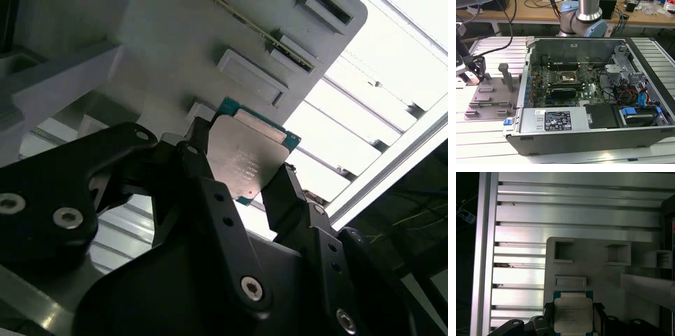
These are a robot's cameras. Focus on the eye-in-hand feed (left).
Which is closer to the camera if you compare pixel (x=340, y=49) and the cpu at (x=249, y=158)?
The cpu at (x=249, y=158).
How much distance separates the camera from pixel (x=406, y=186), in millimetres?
About 1218mm.
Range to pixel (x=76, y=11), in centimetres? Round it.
About 20cm.
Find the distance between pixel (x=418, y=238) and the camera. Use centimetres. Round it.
About 142cm.
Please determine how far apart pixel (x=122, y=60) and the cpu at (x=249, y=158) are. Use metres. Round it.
About 0.14m.
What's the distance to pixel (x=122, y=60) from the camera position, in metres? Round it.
About 0.22m.
